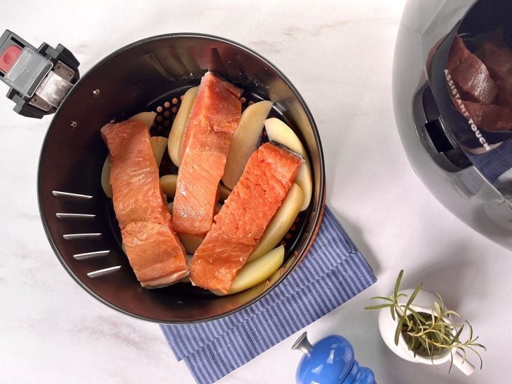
The air fryer basket measures 23.0 cm across.
The length of the potato wedge at x=296, y=146 is about 7.6 cm.
In this image, the depth of the potato wedge at x=296, y=146 is roughly 59.0 cm.
Measured in 3D, the distance from the raw salmon fillet at x=205, y=153 to the blue pepper grinder at x=329, y=362 is 19.2 cm.
The range from the camera to the blue pepper grinder is 57.0 cm.
The actual length of the raw salmon fillet at x=205, y=153 is close to 12.7 cm.
